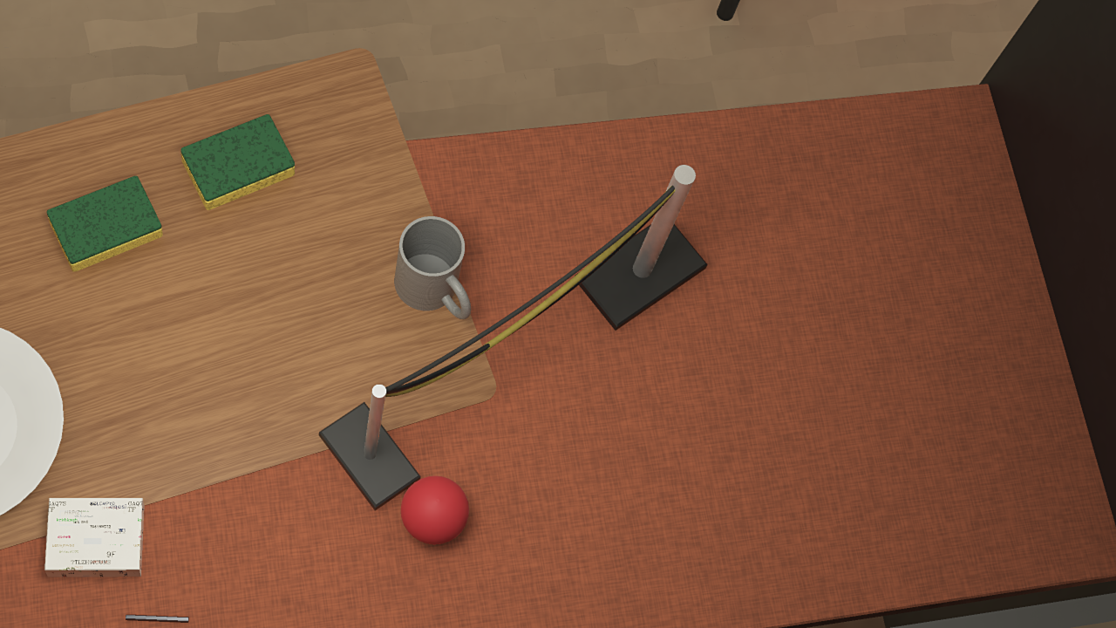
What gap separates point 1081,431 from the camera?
2003 mm

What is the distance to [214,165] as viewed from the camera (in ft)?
6.390

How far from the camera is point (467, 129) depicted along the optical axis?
113.94 inches

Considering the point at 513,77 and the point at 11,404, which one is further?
the point at 513,77

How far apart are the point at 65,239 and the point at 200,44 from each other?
1.046m

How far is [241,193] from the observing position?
1.958m

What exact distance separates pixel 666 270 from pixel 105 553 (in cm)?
63.9

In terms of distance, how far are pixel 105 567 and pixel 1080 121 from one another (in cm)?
107.1

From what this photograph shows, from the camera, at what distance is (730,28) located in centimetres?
302.6

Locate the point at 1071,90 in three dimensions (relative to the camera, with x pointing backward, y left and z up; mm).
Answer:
(-1952, -531, 231)

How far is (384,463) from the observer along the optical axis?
1868 mm

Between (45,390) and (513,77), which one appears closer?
(45,390)

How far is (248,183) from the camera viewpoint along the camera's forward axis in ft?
6.385

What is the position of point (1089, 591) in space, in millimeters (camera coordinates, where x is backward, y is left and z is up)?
(-2045, -576, -301)

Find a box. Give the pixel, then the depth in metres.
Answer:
(94, 537), 1.788 metres

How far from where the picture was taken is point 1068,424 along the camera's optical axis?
2.004 m

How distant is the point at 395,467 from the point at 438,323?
0.550 ft
